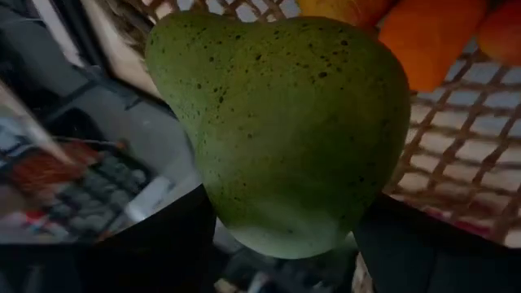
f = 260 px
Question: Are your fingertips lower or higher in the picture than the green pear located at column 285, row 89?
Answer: In the picture, the fingertips appear lower than the green pear located at column 285, row 89.

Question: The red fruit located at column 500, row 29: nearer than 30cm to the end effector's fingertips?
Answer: yes

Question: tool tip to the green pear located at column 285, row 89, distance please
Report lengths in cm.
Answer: 5.3cm from the fingertips.

